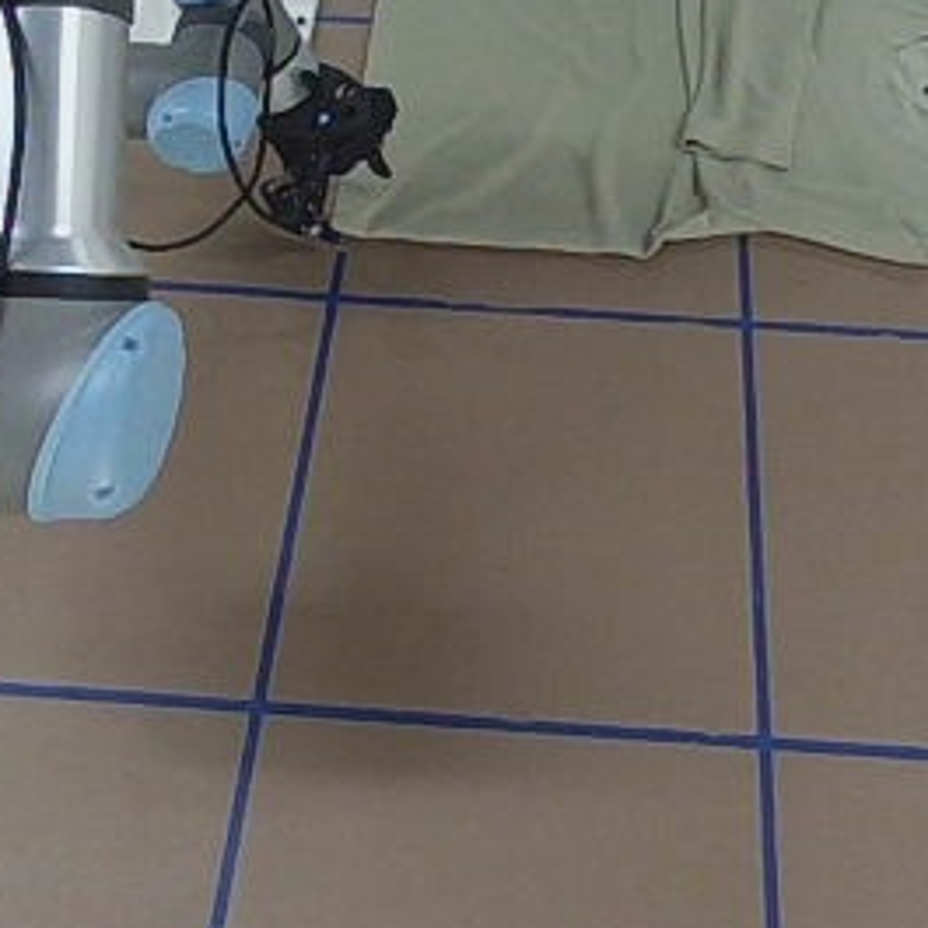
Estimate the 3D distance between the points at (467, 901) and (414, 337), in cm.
50.3
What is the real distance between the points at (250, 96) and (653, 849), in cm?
64.5
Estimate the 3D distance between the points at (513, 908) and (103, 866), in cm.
30.3
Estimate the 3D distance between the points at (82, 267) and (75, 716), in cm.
50.6
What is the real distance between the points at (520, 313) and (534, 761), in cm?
42.9
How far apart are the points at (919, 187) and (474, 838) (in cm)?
79.0
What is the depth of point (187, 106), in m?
0.960
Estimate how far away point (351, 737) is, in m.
1.008
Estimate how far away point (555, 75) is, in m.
1.441
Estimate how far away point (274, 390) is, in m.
1.191
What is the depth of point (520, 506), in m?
1.125
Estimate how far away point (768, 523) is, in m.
1.116
